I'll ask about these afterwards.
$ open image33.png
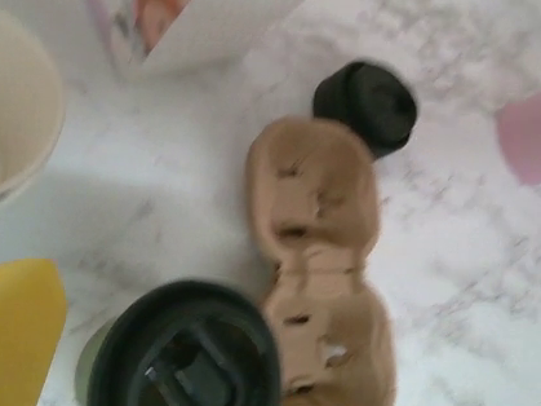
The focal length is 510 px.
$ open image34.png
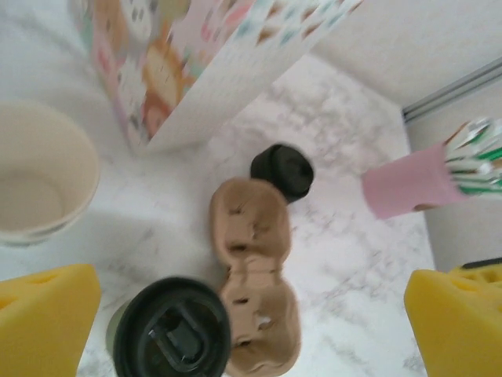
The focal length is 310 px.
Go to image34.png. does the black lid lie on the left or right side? Left.
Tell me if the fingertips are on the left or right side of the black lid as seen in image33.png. Right.
